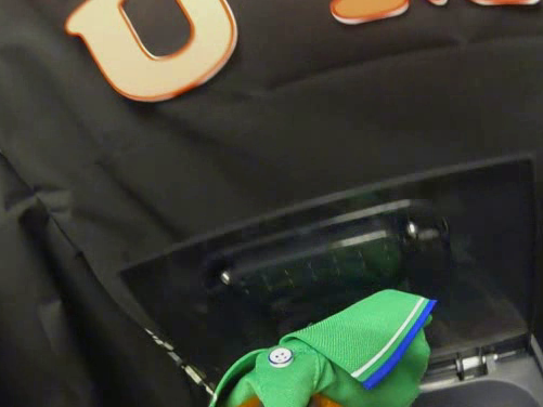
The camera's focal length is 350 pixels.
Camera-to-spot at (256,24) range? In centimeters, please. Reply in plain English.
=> That's 44.5 centimeters.
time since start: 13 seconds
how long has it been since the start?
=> it's been 13 seconds since the start.
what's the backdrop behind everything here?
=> a dark, wrinkled cloth
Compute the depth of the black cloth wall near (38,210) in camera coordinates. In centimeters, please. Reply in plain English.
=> I'd say 58.3 centimeters.
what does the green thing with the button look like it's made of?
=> it looks like it's made of woven or knit fabric.
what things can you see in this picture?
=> green collared garment, black open lid or panel, dark cloth, cream and orange letter shapes
